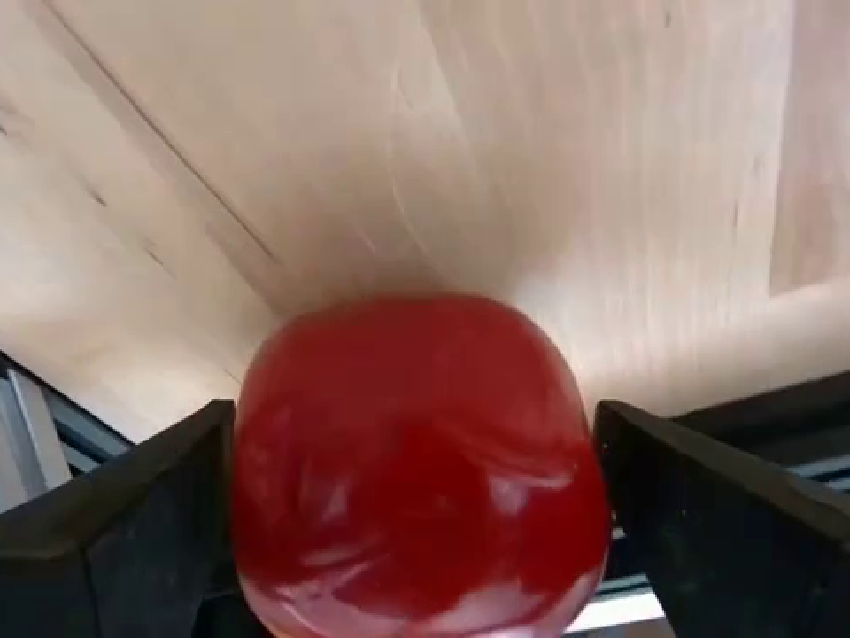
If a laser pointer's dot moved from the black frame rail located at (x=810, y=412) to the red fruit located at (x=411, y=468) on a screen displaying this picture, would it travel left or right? Left
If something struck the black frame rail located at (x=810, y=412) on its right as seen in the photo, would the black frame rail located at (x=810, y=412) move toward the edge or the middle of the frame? The middle
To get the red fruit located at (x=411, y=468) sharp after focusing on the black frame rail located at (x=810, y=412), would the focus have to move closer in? Yes
